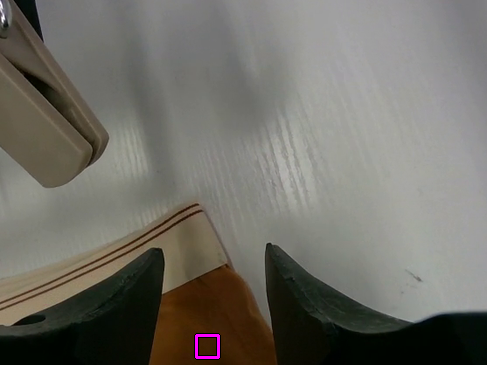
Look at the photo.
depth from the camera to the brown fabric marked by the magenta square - 176 millimetres
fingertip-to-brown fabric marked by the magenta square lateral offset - 4 millimetres to the left
